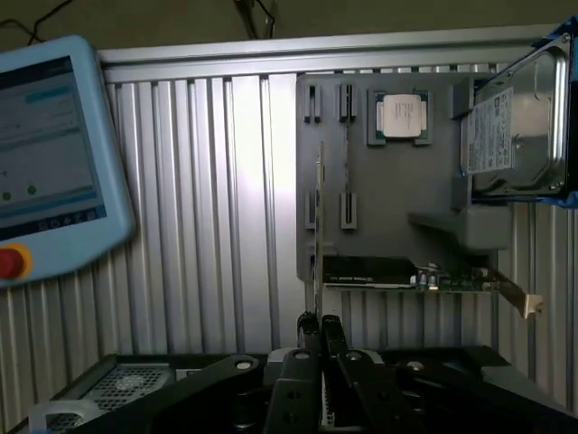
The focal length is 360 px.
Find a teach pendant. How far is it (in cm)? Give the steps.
Location: (45, 154)
Opposite edges: (67, 36), (67, 272)
Apparent size = 272 − 36 = 236 px
True size ≈ 23.1 cm
Depth = focal length × true size ÷ apparent size = 360 × 23.1 ÷ 236 = 35.2 cm
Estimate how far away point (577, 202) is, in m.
0.214
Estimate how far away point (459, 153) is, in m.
0.364
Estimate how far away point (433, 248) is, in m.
0.370
